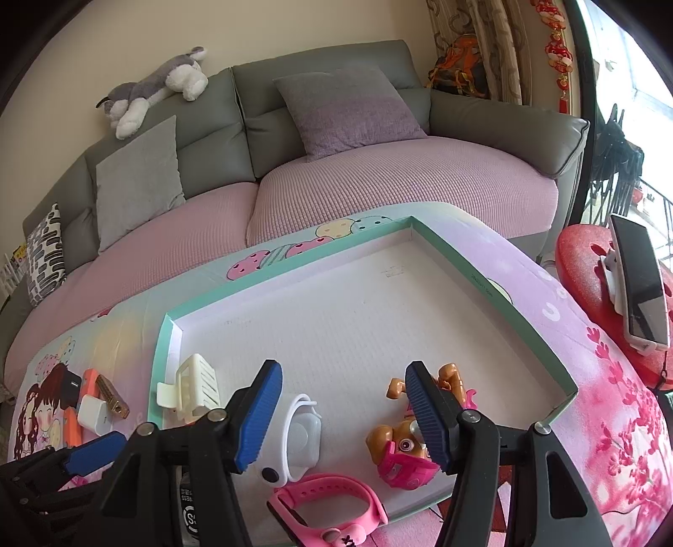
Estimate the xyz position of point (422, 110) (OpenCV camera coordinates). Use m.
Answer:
(0.326, -0.750, 0.807)

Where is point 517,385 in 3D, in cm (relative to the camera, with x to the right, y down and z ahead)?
(12.3, 6.2, 14.3)

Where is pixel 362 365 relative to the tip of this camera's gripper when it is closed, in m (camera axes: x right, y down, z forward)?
(0.014, 0.013, 0.056)

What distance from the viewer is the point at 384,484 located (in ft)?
0.40

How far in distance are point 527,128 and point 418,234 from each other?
2.207 feet

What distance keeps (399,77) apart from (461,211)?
0.91 metres

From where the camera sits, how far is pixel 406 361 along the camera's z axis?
179mm

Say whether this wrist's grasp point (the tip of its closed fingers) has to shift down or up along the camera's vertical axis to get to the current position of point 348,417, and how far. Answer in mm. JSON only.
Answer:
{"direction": "down", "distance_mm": 43}

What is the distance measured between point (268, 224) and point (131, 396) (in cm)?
36.2

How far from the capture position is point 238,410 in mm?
77

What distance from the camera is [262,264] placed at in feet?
1.03

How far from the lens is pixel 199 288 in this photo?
307 millimetres

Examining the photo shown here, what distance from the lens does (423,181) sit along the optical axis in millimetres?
448

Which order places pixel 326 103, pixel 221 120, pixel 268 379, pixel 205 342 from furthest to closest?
pixel 221 120
pixel 326 103
pixel 205 342
pixel 268 379

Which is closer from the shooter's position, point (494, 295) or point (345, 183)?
point (494, 295)

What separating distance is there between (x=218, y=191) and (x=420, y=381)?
2.785 feet

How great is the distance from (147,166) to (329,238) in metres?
0.79

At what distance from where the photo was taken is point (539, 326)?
0.17m

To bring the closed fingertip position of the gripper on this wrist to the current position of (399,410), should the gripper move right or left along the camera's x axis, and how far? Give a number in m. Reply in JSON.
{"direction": "right", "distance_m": 0.037}

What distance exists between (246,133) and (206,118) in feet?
0.60

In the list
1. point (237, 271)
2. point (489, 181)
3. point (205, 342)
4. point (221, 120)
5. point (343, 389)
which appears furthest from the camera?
point (221, 120)

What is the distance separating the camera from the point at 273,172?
2.499 ft

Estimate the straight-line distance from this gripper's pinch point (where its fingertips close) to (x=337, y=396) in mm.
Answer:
54

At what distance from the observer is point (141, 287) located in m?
0.38

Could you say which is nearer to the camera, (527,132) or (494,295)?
(494,295)

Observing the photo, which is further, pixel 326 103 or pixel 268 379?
pixel 326 103

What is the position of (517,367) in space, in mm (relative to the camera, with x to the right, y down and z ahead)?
(128, 51, 152)
